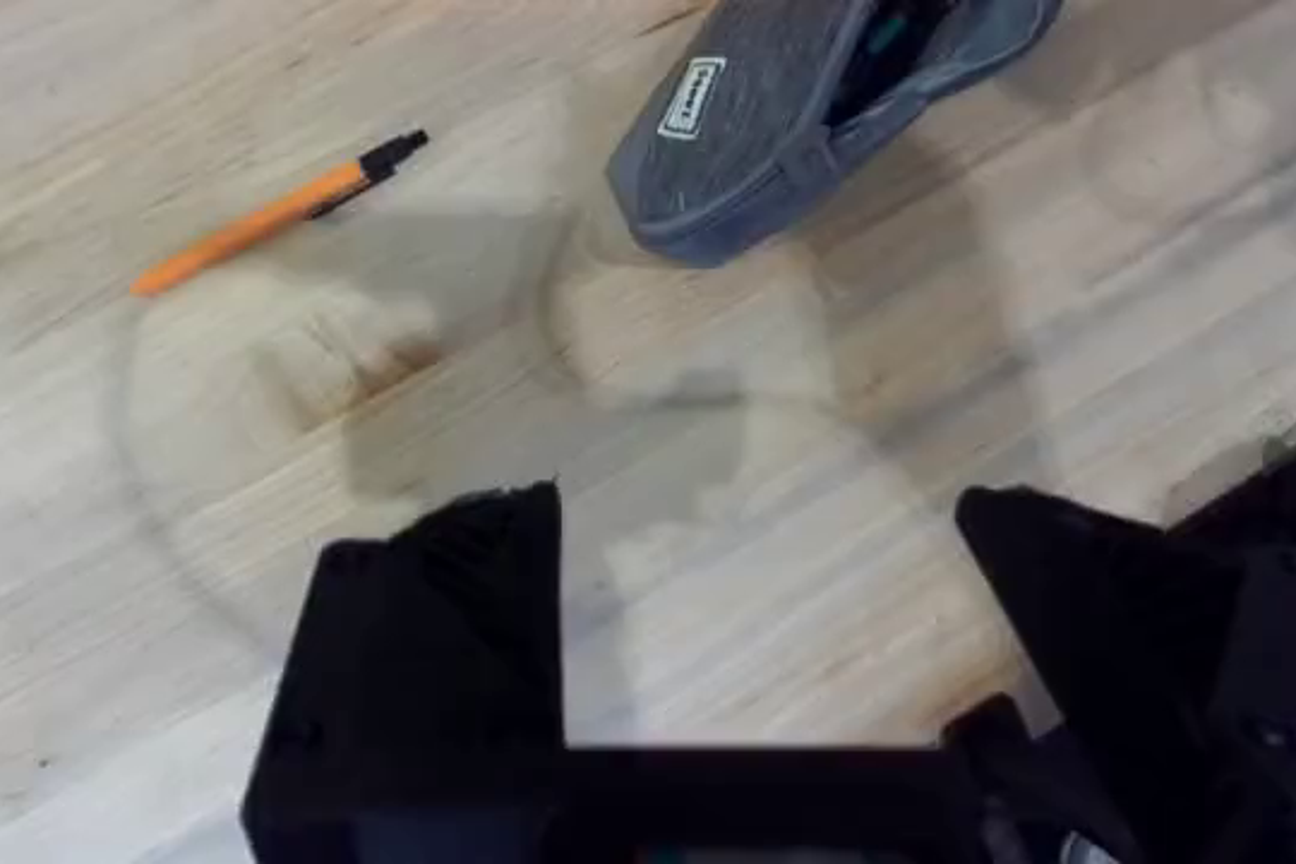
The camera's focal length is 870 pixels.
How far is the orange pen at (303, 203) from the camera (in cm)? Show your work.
Real size ~ 14.6 cm
Edge pixels: (136, 291), (425, 140)
Size in pixels = sqrt((425 - 136)**2 + (291 - 140)**2) = 326 px
Depth = focal length * real size / size in pixels = 870 * 14.6 / 326 = 39.0 cm
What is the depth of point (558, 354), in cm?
43.0
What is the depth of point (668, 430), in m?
0.45
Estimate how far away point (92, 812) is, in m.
0.41
